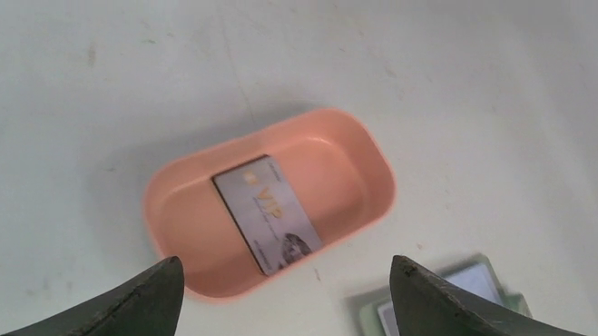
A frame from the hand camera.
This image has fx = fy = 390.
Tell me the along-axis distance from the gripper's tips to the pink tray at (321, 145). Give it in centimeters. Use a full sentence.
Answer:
The axial distance from the jaws to the pink tray is 18.8 cm.
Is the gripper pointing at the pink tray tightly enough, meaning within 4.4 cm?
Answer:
No
